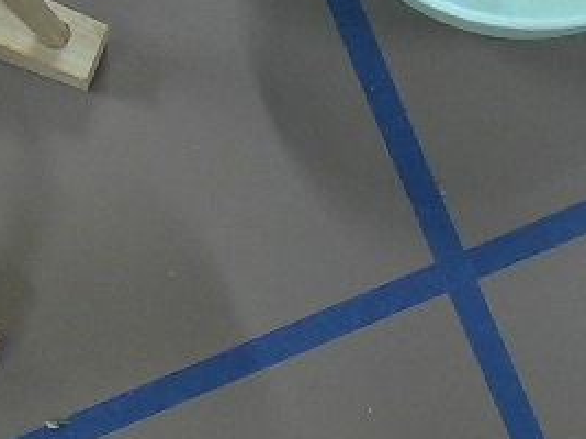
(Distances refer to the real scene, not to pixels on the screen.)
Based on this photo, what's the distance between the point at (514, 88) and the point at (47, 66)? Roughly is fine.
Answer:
6 inches
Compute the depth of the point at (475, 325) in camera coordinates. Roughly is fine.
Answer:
12 inches
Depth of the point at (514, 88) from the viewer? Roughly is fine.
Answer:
13 inches
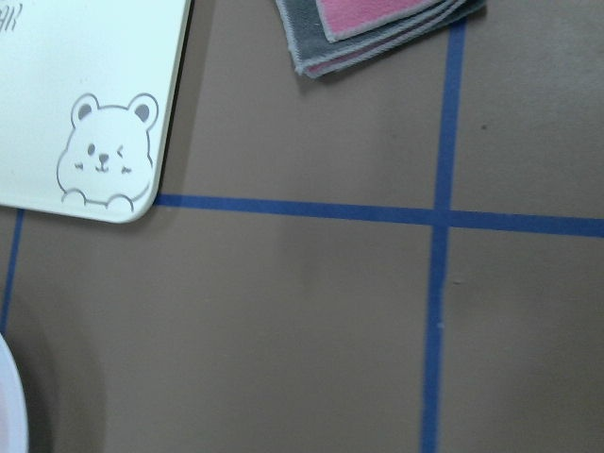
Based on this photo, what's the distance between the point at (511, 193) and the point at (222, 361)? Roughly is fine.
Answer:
9 inches
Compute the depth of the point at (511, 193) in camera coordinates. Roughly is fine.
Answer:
10 inches
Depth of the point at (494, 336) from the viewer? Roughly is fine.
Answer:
10 inches
